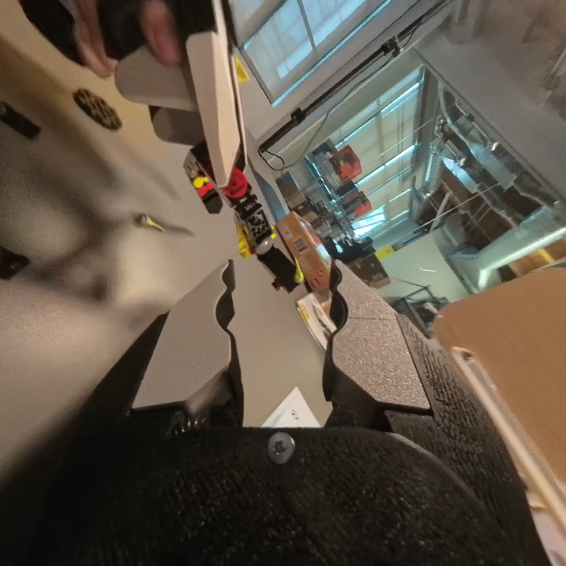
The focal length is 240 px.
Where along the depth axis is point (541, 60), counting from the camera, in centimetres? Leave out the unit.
216.8
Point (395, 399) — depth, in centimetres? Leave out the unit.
6.3
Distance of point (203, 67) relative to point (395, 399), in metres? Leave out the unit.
0.155
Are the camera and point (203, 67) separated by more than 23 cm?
No
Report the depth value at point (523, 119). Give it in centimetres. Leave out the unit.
221.4
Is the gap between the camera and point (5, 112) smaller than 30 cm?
Yes
